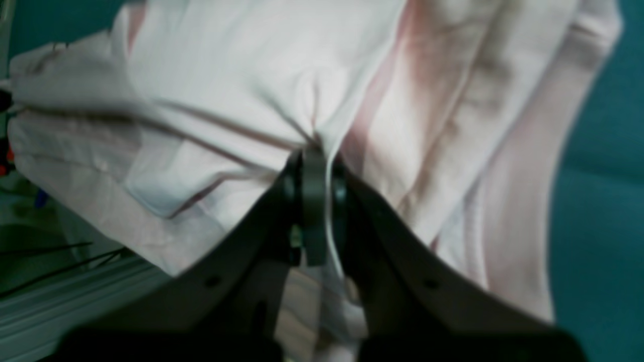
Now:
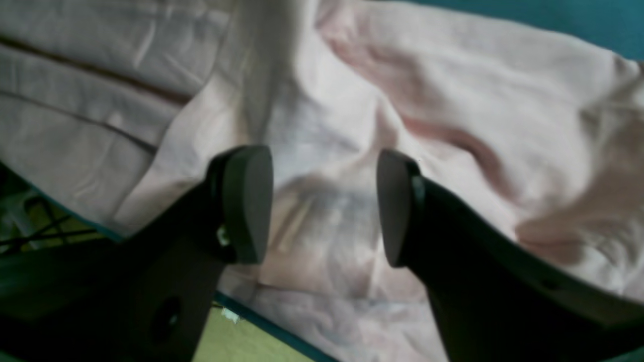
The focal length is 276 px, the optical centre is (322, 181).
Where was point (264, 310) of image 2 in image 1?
hidden
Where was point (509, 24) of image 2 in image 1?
out of view
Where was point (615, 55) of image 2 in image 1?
out of view
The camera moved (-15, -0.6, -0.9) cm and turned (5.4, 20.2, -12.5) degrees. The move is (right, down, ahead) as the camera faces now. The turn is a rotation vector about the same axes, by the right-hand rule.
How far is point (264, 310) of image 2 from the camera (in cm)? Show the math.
In image 1: hidden, so can't triangulate
Depth by eye ≈ 17.3 cm
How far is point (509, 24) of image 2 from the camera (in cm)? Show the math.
In image 1: out of view, so can't triangulate
Depth by eye ≈ 16.3 cm
